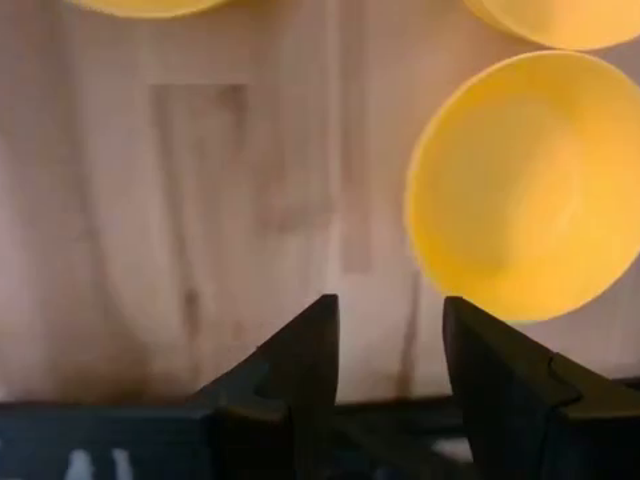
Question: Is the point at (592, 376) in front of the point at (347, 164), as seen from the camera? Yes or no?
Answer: Yes

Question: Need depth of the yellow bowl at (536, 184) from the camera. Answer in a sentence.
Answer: The yellow bowl at (536, 184) sits about 0.237 m away.

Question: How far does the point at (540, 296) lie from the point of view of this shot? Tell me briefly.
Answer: Depth: 0.226 m.

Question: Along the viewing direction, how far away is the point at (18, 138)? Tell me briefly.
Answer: Roughly 0.217 m.

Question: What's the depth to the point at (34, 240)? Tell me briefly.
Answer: About 0.230 m.

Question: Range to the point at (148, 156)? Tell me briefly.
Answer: Approximately 0.223 m.

